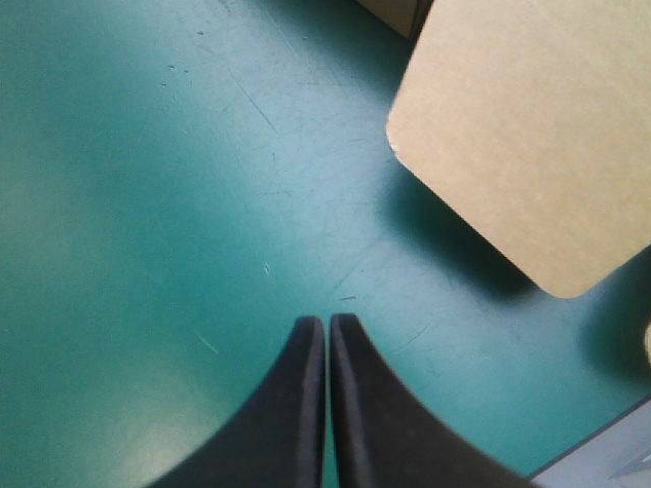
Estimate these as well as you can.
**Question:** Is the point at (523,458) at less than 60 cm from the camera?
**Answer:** Yep

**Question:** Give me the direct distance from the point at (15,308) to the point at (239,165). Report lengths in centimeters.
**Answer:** Around 16.0 cm

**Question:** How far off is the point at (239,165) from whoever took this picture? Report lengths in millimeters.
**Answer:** Around 316 mm

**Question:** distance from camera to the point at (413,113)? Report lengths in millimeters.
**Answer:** Around 210 mm

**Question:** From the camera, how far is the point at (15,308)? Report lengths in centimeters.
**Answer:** Around 31.2 cm

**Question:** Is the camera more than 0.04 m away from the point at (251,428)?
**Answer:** Yep

